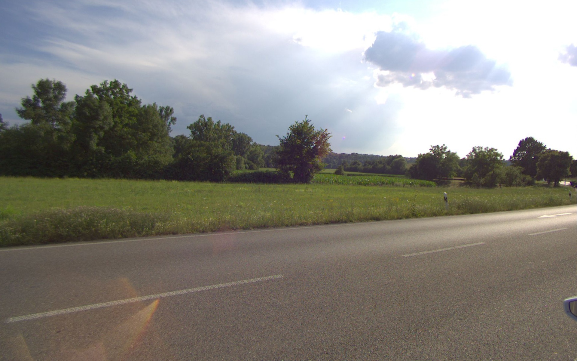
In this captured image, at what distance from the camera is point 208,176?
125ft

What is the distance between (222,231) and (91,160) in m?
34.0

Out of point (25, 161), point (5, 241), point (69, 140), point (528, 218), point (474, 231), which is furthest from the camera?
point (69, 140)

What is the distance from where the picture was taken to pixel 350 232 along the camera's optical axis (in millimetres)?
8324

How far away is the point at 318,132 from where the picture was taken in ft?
136

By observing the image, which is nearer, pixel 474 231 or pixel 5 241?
pixel 5 241

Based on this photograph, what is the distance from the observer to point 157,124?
40.2 m

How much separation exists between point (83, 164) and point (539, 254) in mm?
39893

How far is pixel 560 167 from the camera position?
69884 millimetres

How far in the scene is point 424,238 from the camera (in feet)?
24.9

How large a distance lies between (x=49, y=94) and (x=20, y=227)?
43607mm

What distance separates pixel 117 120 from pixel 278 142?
25.3 metres

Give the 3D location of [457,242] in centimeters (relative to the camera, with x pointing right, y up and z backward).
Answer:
(413, -141, -733)

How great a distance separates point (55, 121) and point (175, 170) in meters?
16.3

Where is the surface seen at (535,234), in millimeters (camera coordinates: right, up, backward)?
(7295, -1472, -8817)

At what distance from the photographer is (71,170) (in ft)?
109

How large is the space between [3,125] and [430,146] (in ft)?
268

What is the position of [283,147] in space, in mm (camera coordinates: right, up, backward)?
(-1034, 4692, -41572)

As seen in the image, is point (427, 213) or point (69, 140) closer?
point (427, 213)

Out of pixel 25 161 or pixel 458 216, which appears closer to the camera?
pixel 458 216

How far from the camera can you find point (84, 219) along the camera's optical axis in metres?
7.02

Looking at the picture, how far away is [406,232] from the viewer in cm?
838

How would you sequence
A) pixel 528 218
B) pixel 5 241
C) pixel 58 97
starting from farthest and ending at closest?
pixel 58 97 > pixel 528 218 > pixel 5 241
